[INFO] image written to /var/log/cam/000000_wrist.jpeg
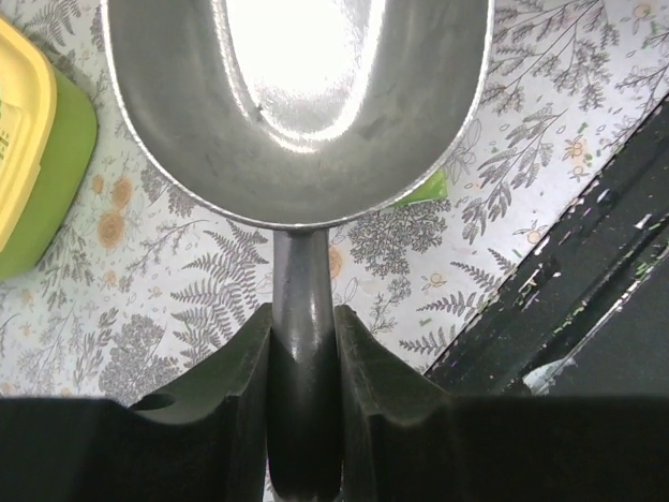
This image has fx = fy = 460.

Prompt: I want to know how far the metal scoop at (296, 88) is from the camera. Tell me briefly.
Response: The depth of the metal scoop at (296, 88) is 13.7 cm.

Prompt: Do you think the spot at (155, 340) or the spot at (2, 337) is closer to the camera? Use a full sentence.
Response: Comparing how far the spot at (155, 340) and the spot at (2, 337) are from the camera, the nearer is the spot at (155, 340).

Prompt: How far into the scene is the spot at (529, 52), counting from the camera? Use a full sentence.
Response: The camera sees the spot at (529, 52) at a depth of 33.1 cm.

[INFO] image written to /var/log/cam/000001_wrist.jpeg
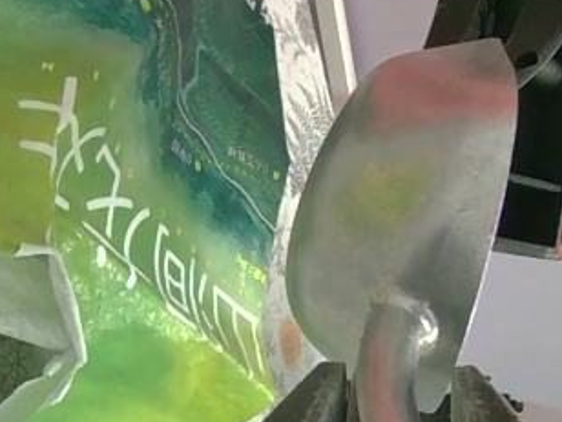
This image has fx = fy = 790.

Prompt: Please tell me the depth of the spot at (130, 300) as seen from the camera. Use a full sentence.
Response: The range from the camera to the spot at (130, 300) is 27.6 cm.

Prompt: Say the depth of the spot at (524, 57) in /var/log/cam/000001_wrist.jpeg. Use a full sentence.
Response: From the lens, the spot at (524, 57) in /var/log/cam/000001_wrist.jpeg is about 25.4 cm away.

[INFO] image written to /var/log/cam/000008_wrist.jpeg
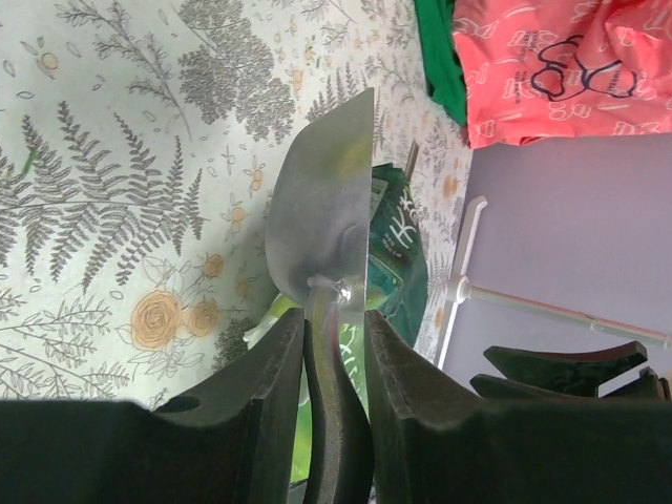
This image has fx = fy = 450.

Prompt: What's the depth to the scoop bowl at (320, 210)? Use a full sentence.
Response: The camera is separated from the scoop bowl at (320, 210) by 15.9 cm.

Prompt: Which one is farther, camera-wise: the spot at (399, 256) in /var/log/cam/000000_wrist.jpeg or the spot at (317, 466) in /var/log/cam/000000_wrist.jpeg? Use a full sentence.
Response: Comparing the spot at (399, 256) in /var/log/cam/000000_wrist.jpeg with the spot at (317, 466) in /var/log/cam/000000_wrist.jpeg, the object at greater depth is the spot at (399, 256) in /var/log/cam/000000_wrist.jpeg.

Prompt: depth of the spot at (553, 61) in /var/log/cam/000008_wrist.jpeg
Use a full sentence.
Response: The image puts the spot at (553, 61) in /var/log/cam/000008_wrist.jpeg at a depth of 68.7 cm.

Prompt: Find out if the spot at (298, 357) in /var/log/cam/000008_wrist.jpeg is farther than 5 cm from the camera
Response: Yep.

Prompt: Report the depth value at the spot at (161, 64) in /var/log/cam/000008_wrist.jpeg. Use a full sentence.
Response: Measured from the camera, the spot at (161, 64) in /var/log/cam/000008_wrist.jpeg is 27.3 cm away.

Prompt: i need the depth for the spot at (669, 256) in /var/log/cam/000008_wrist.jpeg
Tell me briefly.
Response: The spot at (669, 256) in /var/log/cam/000008_wrist.jpeg sits 73.6 cm from the camera.

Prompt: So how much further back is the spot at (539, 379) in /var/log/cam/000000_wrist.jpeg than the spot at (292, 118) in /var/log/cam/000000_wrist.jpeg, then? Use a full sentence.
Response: Behind the spot at (292, 118) in /var/log/cam/000000_wrist.jpeg, at a greater camera distance, sits the spot at (539, 379) in /var/log/cam/000000_wrist.jpeg, by 17.7 cm.

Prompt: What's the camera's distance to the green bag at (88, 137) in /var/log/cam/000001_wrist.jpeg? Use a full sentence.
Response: The range from the camera to the green bag at (88, 137) in /var/log/cam/000001_wrist.jpeg is 25.6 cm.

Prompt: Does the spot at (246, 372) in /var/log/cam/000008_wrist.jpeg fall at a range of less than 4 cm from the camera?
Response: Nope.

